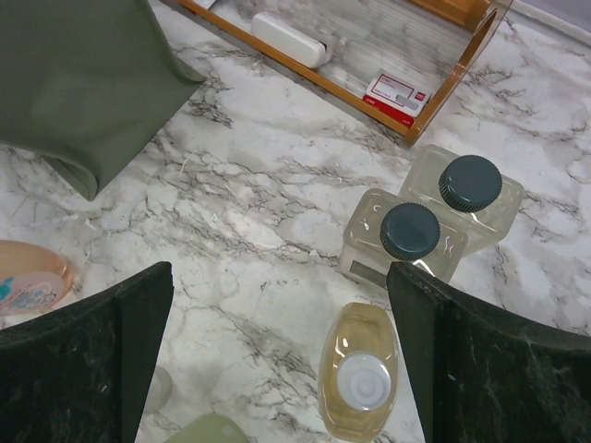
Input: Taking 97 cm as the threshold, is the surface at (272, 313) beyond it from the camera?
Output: nope
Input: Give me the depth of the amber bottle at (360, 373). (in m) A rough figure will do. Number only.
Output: 0.20
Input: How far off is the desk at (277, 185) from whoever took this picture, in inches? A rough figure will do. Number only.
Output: 17
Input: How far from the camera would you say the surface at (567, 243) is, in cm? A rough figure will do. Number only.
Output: 38
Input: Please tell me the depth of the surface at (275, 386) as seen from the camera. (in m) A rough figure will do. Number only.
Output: 0.37
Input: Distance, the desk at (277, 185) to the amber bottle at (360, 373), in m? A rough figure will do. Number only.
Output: 0.27
